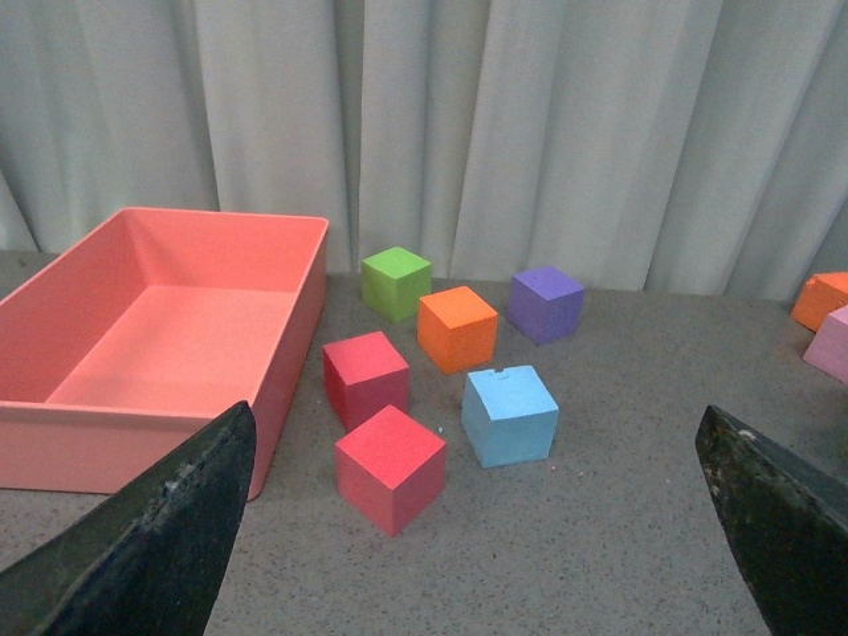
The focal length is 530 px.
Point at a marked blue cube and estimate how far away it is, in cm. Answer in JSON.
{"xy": [510, 414], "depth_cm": 41.9}
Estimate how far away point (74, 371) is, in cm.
51.9
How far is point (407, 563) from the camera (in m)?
0.370
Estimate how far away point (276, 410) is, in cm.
43.3
